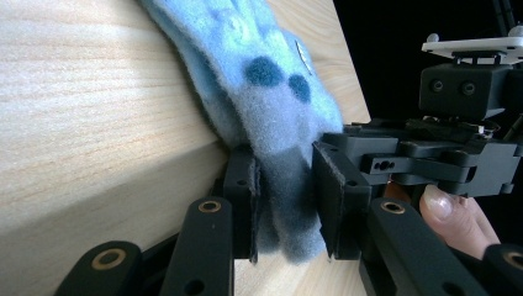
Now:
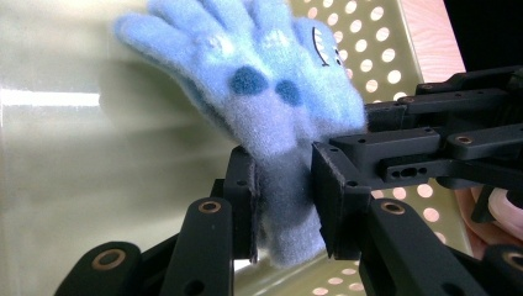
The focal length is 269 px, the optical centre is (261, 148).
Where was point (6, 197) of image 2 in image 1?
out of view
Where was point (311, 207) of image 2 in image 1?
moved
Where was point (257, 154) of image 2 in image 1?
moved
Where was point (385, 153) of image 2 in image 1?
moved
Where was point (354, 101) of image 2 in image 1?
moved
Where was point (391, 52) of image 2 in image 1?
out of view
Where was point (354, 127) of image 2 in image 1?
moved
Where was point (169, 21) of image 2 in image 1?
out of view
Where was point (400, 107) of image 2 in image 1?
moved
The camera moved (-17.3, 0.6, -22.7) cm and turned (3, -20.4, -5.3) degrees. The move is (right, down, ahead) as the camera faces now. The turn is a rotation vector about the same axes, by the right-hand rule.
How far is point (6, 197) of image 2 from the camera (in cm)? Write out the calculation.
Match in image 1: out of view, so can't triangulate
Depth by eye ≈ 10.4 cm
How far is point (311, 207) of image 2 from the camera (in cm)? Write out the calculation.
Match in image 1: it moved, so can't triangulate
Depth by eye ≈ 9.1 cm
